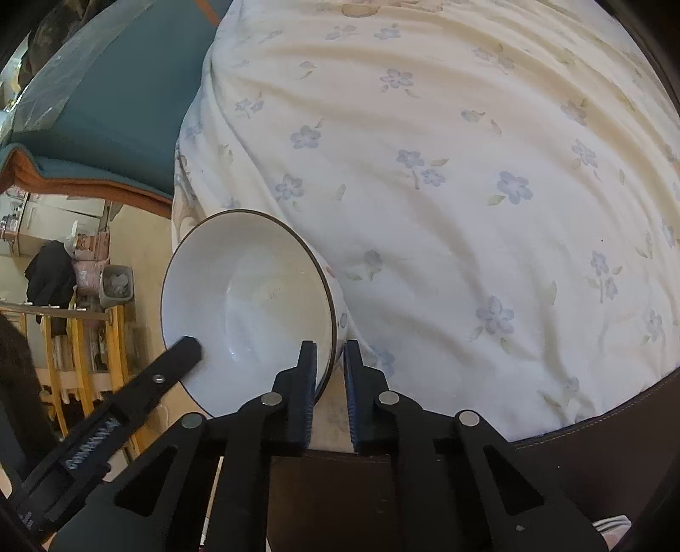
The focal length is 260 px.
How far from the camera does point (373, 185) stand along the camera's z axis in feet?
0.49

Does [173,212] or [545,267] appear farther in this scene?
[173,212]

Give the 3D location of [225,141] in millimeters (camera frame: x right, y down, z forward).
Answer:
(-88, -120, 186)

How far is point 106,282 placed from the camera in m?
1.01

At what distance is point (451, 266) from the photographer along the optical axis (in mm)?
129

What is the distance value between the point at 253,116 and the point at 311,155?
0.07m

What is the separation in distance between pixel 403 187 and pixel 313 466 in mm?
189

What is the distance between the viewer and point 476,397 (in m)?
0.12

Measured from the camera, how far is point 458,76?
125 millimetres

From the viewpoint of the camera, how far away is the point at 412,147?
140 millimetres

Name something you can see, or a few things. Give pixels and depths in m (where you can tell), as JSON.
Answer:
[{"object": "flowered bedsheet", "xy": [468, 170], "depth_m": 0.127}, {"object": "dark tray", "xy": [574, 458]}]

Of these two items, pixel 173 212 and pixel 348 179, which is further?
pixel 173 212

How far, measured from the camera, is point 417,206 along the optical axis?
138 mm

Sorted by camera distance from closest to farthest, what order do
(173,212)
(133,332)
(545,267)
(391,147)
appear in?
(545,267)
(391,147)
(173,212)
(133,332)

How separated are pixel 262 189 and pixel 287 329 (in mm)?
99

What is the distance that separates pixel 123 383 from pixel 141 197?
3.801 feet

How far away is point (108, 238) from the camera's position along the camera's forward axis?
1.43 meters

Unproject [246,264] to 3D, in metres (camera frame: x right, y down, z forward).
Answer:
(-0.050, -0.011, 0.154)
